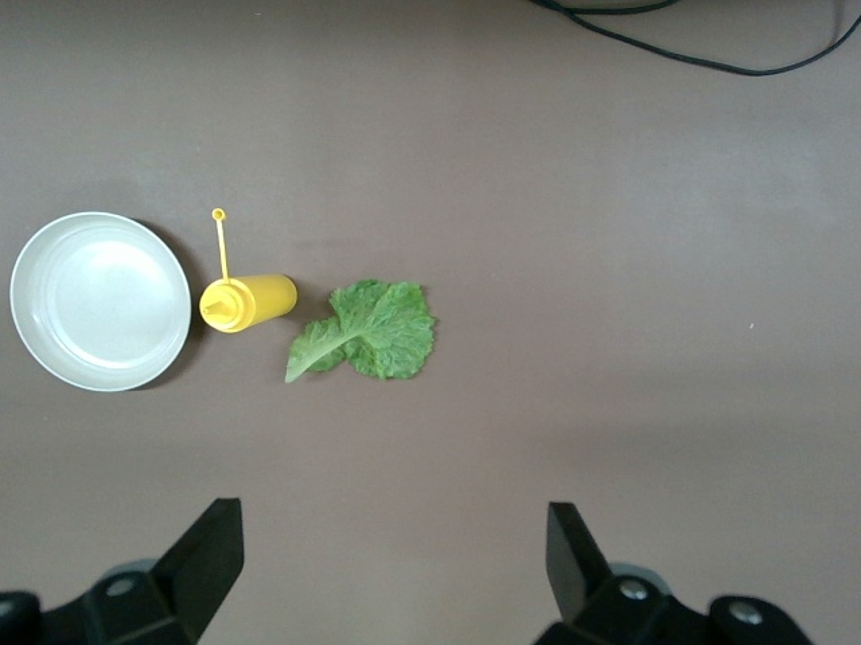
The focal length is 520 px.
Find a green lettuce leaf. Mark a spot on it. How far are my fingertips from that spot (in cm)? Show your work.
Where the fingertips would meet: at (399, 513), depth ≈ 16.4 cm
Green lettuce leaf: at (376, 331), depth ≈ 57.0 cm
Ahead = object depth - fingertip depth = 57.0 - 16.4 = 40.6 cm
Right of the fingertips ≈ -5.2 cm
Down from the fingertips ≈ -5.2 cm
Total distance = √(ahead² + right² + down²) = √(40.6² + (-5.2)² + (-5.2)²) = 41.3 cm
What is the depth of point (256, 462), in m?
0.611
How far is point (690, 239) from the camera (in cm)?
57.3
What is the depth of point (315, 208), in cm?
57.5
